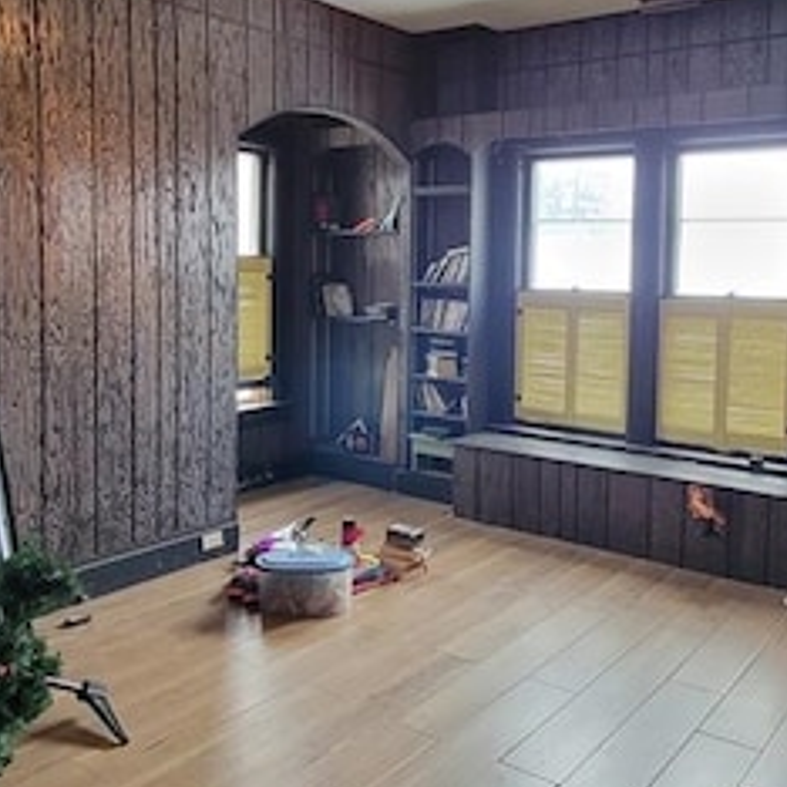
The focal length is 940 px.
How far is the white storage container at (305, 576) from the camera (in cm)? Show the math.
Edges: (257, 580), (353, 580)
Real span ≈ 36.5 cm
Span in pixels = 353 - 257 = 96 px
Depth = focal length × real span / span in pixels = 940 × 36.5 / 96 = 357.4 cm
